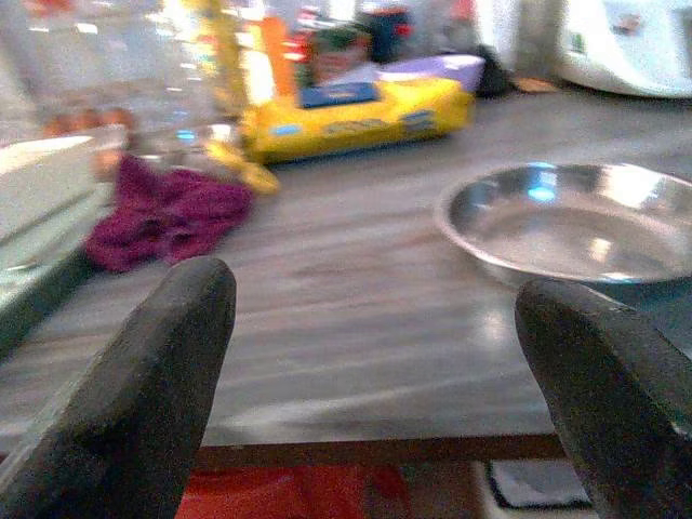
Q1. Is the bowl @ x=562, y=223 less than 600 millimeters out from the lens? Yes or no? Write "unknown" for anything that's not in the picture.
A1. yes

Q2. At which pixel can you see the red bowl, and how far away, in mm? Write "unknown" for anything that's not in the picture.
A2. unknown

